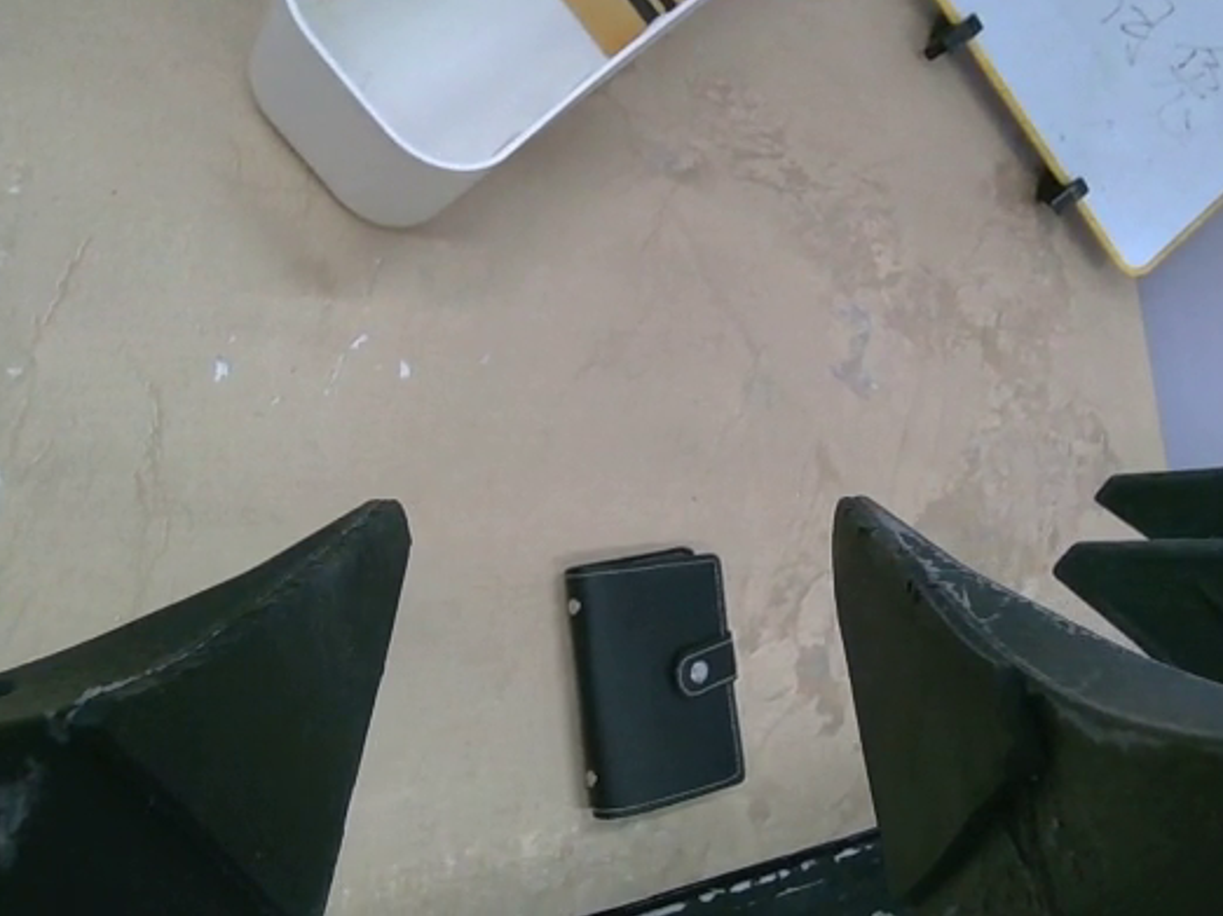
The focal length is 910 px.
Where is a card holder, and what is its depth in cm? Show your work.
Pixel: (652, 645)
Edge pixels: (644, 556), (671, 803)
Size in pixels = √((671 - 644)² + (803 - 556)²) = 248 px
Actual size ≈ 10.7 cm
Depth = focal length × actual size / size in pixels = 910 × 10.7 / 248 = 39.3 cm
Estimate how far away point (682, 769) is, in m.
0.402
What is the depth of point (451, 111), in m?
0.420
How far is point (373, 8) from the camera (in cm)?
40.7
